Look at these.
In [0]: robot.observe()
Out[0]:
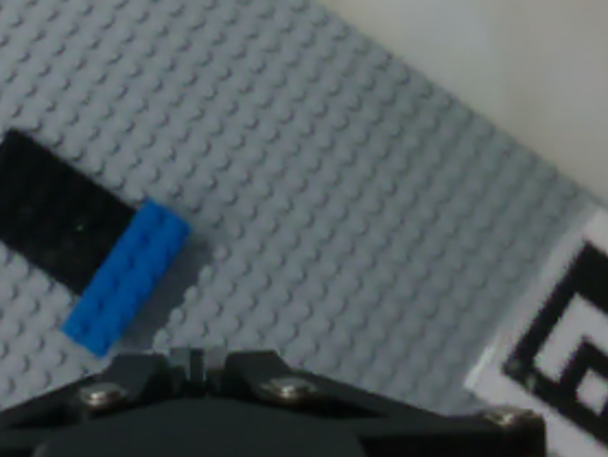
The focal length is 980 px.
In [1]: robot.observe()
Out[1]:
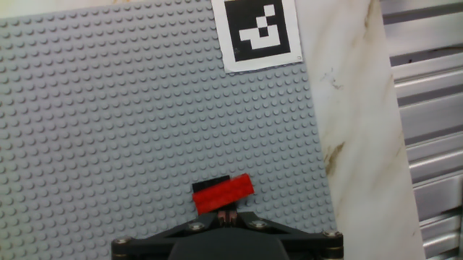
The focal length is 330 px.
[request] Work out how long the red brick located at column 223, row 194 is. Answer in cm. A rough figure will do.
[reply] Roughly 5 centimeters.
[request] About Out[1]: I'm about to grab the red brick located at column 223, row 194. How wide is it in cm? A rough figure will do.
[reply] Best guess: 2 centimeters.
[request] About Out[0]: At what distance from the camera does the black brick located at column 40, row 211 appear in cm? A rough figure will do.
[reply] Close to 31 centimeters.
